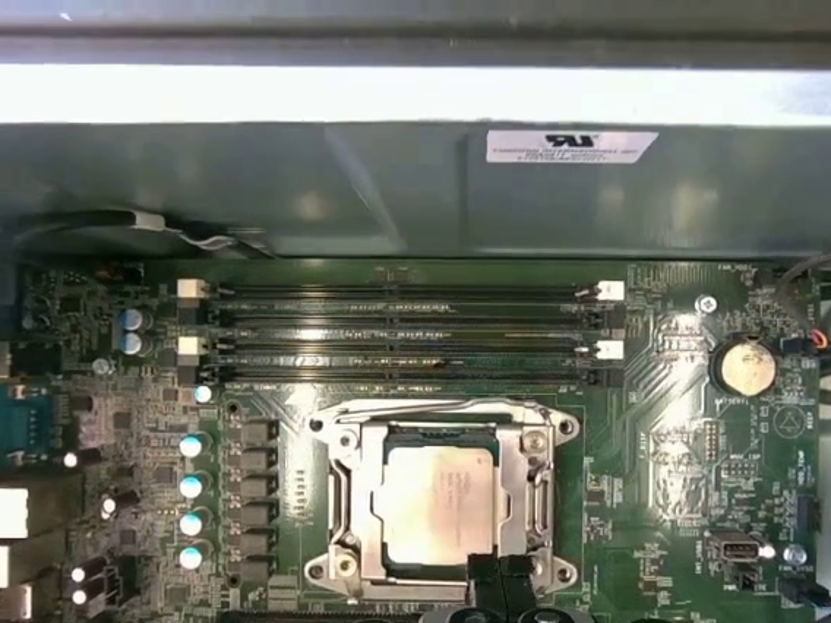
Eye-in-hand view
[request] Toward the coin battery: must the cpu shift left or right in the frame?
A. right
B. left
[reply] A
[request] Someone wants to drag the cover at (540, 497) to the coin battery. Do they drag it right or left in the picture?
A. left
B. right
[reply] B
[request] The coin battery remains still. In the picture, must the cover at (540, 497) travel down or up to get to it?
A. up
B. down
[reply] A
[request] In the robot's view, is the coin battery narrower than 10mm?
A. No
B. Yes
[reply] A
[request] On screen, must the coin battery move down or up to reach the cpu?
A. down
B. up
[reply] A
